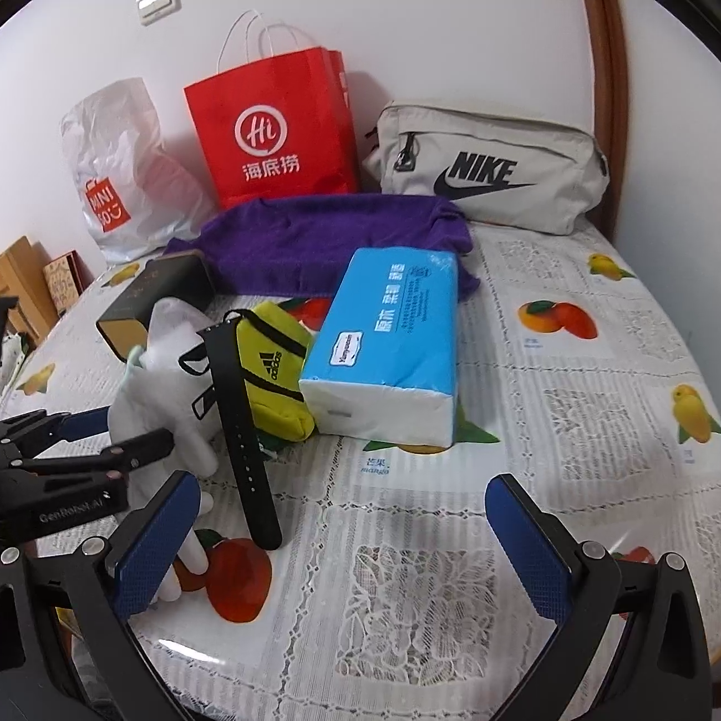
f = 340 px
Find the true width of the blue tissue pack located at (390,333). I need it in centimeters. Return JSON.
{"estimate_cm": 8.5}
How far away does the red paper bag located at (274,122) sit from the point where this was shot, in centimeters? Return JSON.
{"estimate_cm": 38.8}
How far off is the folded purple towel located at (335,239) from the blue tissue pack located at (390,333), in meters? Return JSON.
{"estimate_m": 0.268}
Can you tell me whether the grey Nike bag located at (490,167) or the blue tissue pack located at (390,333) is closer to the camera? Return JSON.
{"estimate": "blue tissue pack"}
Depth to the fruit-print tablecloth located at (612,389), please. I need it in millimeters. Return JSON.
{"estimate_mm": 211}
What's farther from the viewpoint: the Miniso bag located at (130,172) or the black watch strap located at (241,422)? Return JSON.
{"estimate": "Miniso bag"}
